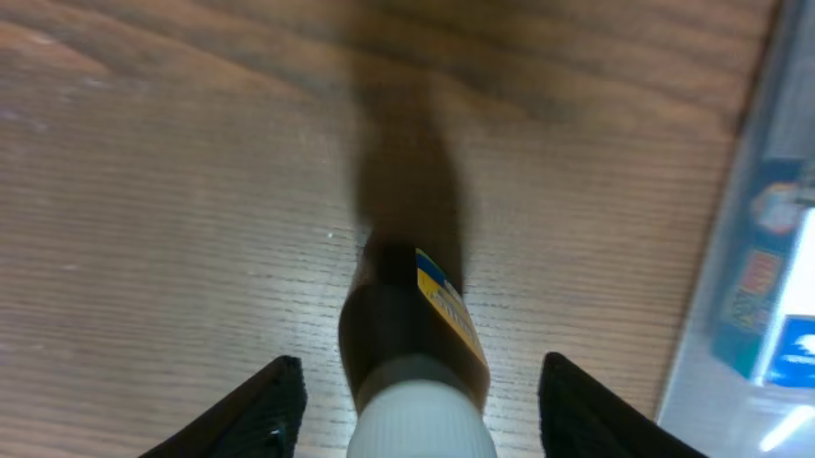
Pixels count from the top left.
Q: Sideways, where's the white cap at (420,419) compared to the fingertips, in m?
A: Right: 0.003m.
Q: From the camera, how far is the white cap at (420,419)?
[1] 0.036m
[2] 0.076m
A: 2
